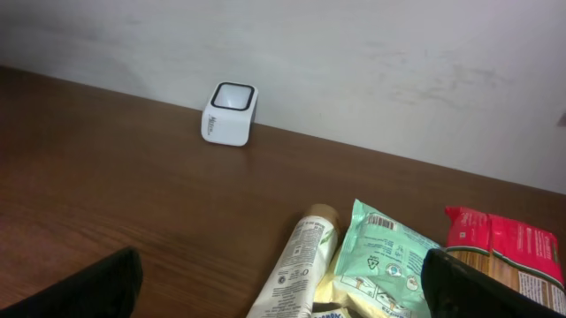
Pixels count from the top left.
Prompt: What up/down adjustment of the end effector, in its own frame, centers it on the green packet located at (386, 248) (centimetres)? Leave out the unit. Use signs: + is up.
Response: -10.6

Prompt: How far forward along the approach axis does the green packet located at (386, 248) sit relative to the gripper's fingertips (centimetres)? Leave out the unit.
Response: 12.5

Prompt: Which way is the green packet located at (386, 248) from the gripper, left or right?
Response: right

